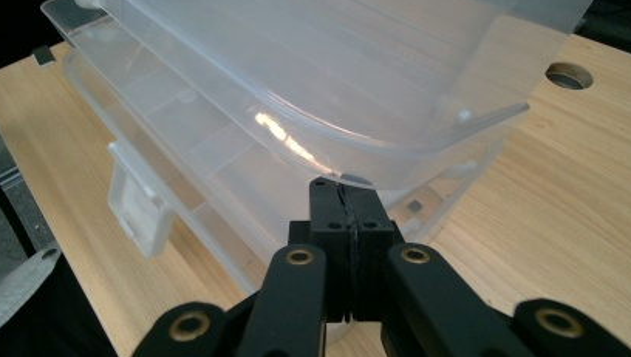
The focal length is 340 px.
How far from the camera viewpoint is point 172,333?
53 millimetres

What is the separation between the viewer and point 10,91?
0.420m

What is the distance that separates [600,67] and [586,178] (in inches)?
6.96

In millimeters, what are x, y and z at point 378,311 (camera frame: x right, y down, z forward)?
(15, 33, 83)

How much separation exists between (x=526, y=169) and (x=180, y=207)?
0.303 m

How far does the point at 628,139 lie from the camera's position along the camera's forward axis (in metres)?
0.331

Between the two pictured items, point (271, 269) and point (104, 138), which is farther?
point (104, 138)

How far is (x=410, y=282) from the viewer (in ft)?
0.207

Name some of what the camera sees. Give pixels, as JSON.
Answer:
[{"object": "base tray", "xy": [215, 138]}]

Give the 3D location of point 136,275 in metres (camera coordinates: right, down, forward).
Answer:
(-0.147, 0.080, 0.271)

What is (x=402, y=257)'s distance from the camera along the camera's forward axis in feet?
0.234

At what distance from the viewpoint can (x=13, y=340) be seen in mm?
282

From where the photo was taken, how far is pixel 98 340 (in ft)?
1.006

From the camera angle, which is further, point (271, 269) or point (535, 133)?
point (535, 133)

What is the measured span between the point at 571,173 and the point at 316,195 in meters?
0.314

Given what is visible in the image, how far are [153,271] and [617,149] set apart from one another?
43.9cm

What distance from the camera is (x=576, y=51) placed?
16.18 inches

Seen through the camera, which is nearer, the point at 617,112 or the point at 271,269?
the point at 271,269
